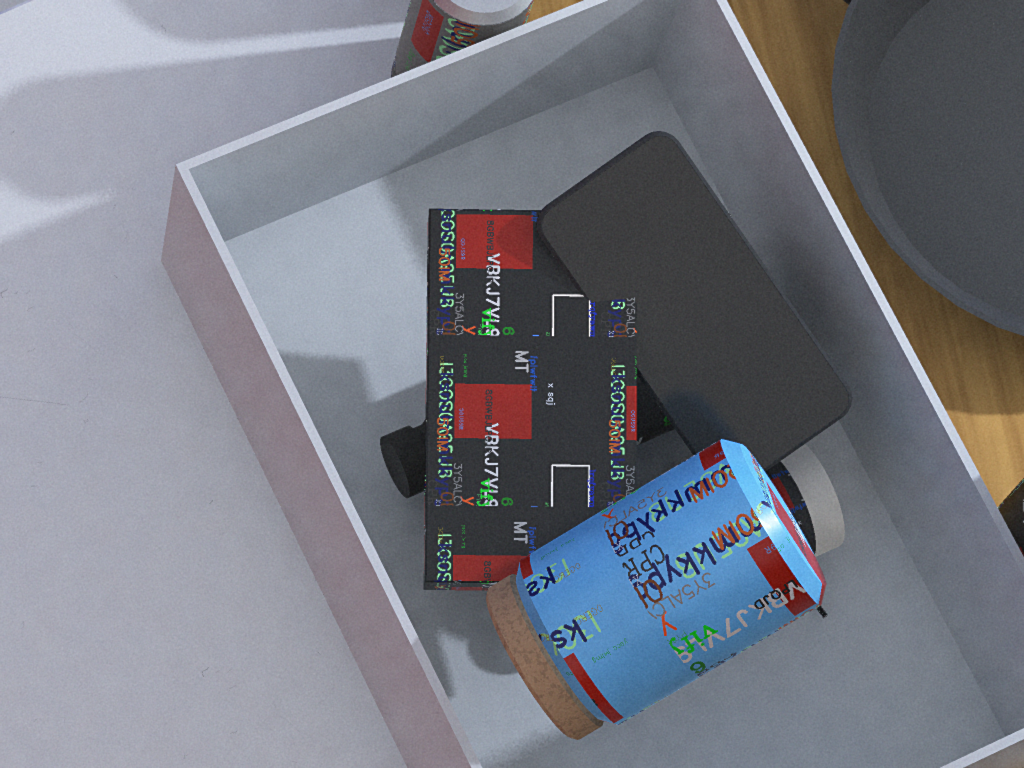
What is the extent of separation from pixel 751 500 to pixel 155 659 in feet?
1.006

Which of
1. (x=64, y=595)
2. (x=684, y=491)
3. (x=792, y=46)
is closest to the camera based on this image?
(x=684, y=491)

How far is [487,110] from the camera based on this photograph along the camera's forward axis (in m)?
1.799

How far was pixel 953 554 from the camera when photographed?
5.716ft

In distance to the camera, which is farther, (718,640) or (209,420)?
(209,420)

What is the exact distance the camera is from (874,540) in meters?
1.795

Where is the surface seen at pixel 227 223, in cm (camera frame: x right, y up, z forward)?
(-13.0, 7.3, 177.4)

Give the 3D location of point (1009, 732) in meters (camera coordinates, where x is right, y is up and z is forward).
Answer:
(0.226, -0.159, 1.766)

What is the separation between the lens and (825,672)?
5.811ft

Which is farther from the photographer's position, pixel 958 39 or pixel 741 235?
pixel 958 39

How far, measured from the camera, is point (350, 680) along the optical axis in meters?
1.742

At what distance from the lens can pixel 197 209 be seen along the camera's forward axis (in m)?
1.676

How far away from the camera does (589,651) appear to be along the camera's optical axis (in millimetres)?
1592

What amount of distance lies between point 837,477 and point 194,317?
1.006 ft

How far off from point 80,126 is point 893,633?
17.48 inches

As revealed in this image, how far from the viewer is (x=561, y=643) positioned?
1.593m

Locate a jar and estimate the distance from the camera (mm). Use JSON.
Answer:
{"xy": [656, 590], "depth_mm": 1587}

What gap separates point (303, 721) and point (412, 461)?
0.126 metres
